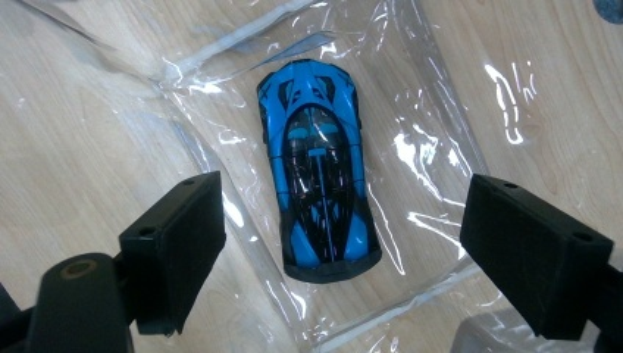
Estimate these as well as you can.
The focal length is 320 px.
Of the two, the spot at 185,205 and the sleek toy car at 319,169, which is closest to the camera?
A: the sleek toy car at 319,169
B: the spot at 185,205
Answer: B
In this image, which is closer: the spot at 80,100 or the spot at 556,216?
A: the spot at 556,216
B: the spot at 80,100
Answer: A
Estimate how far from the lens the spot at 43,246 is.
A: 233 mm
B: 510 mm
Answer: A
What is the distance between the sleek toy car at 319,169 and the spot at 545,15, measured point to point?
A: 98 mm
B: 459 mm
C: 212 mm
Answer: C
